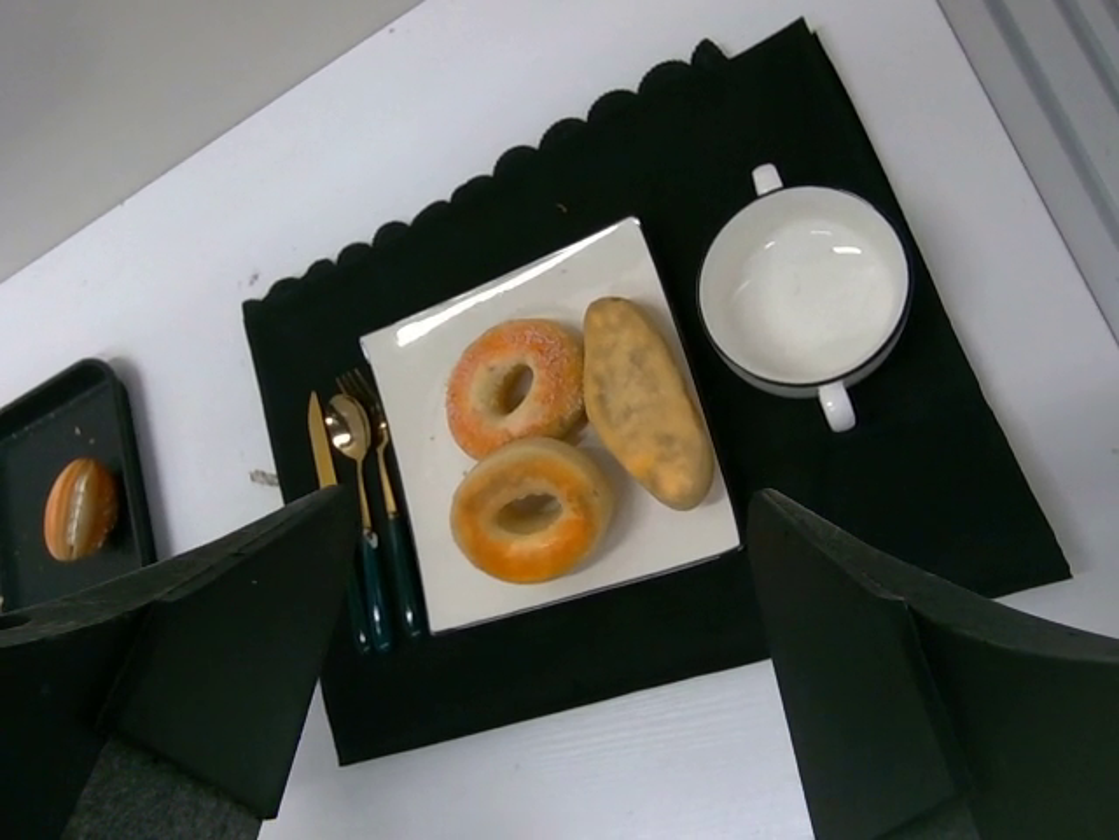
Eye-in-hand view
Should a person facing the camera turn left to look at the bun? no
Once the image is turned upside down by a half-turn rotation, is the roll on the right or left of the bun? left
Is it correct to say that the bun sits nearer to the camera than the roll? no
